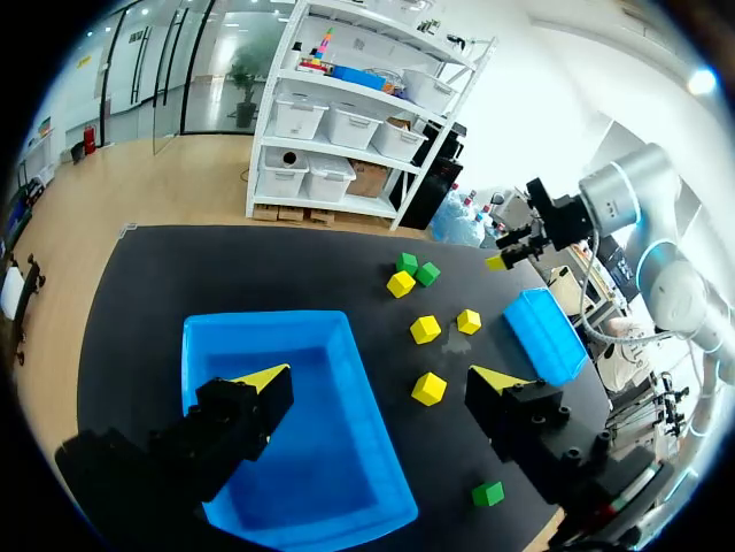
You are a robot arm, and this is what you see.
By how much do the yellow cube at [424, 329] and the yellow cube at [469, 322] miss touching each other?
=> 0.072 m.
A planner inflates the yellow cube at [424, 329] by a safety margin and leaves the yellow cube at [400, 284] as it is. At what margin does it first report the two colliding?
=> 0.053 m.
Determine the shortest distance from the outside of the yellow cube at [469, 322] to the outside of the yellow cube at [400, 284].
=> 0.104 m.
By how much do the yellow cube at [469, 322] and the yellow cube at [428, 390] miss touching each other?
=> 0.132 m.
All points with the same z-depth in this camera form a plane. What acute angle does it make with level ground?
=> 47°.
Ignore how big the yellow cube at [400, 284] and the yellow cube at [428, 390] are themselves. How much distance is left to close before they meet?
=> 0.140 m.
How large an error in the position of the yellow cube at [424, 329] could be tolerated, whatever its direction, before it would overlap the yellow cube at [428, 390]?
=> 0.059 m.
